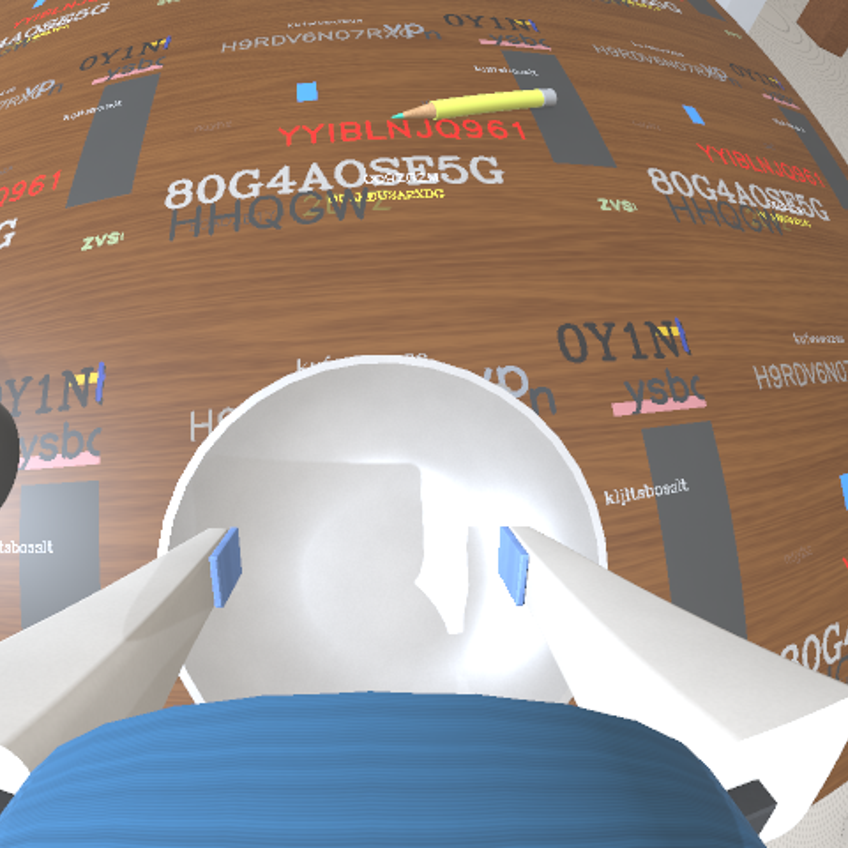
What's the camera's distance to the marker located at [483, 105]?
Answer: Approx. 24.6 centimetres.
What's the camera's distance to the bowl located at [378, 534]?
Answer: Approx. 18.3 centimetres.
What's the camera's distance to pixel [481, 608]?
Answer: Approx. 17.5 centimetres.
